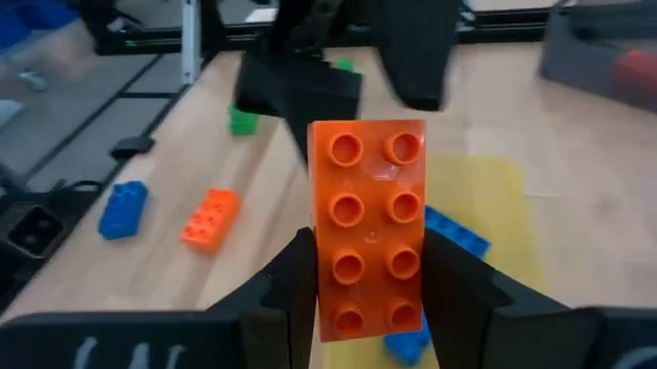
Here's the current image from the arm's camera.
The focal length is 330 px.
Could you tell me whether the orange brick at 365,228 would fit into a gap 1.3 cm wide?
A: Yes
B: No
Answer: B: No
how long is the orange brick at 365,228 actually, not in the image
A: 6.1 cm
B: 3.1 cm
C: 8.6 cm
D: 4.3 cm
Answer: A: 6.1 cm
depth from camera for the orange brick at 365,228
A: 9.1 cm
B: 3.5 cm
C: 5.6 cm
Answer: A: 9.1 cm
